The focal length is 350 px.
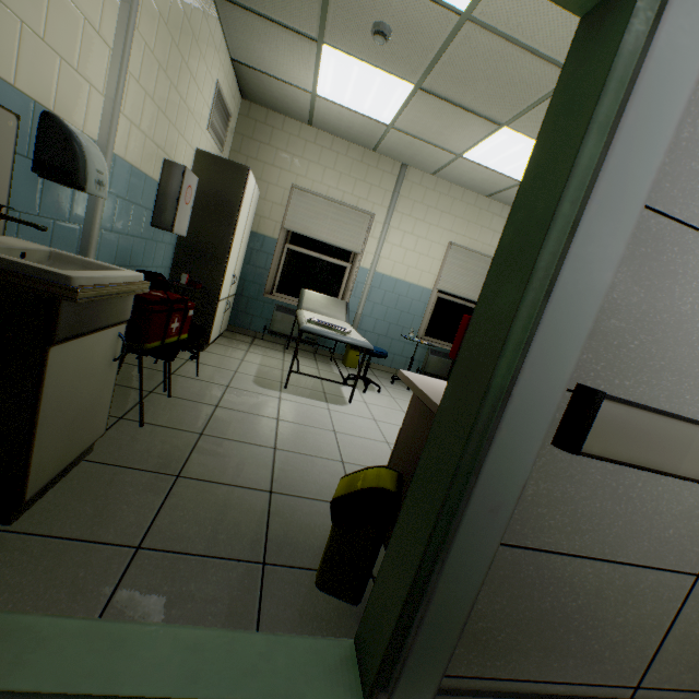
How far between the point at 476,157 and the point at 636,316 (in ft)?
14.5

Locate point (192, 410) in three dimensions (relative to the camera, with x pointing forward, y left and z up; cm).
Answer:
(264, 119, -46)

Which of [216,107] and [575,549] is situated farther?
[216,107]

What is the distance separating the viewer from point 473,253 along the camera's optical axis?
19.5ft

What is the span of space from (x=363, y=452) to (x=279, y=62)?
163 inches

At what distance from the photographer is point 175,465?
1946 millimetres

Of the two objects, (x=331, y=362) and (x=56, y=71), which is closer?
(x=56, y=71)

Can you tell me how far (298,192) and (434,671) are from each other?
217 inches

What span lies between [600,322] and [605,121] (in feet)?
1.54

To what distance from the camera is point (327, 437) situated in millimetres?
2885

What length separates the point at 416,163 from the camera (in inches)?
208

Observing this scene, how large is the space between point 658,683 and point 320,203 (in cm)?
561

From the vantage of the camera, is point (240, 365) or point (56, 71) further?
point (240, 365)

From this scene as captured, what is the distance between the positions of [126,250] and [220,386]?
1.36 metres

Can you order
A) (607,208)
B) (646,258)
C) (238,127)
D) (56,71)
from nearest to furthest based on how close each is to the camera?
1. (607,208)
2. (646,258)
3. (56,71)
4. (238,127)

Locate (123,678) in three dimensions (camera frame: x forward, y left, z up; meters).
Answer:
(0.96, 0.62, -0.90)

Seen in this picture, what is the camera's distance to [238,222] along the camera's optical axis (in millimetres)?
3904

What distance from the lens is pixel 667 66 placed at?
76 centimetres

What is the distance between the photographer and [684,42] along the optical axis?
2.49 feet

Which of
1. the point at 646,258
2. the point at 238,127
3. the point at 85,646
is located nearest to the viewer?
the point at 646,258

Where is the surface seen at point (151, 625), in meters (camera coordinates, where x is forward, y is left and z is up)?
(1.11, 0.63, -0.87)

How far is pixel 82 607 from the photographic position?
112 cm

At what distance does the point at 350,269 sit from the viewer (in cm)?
582
